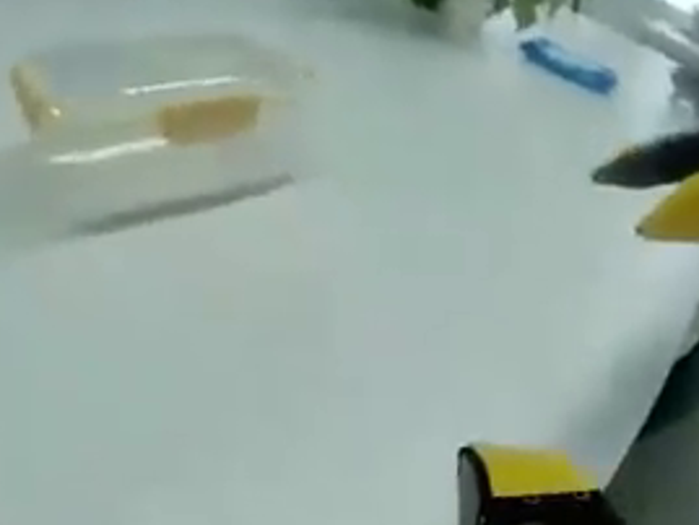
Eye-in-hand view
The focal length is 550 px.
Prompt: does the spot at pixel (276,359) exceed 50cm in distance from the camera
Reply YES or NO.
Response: NO

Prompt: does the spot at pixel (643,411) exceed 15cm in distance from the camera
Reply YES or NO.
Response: YES

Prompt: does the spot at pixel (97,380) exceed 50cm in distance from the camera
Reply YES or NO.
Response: NO

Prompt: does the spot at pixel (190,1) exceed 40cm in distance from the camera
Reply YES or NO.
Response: YES

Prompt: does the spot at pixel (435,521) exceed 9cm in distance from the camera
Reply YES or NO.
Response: YES

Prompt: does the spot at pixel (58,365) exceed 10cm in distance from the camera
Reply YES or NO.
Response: YES

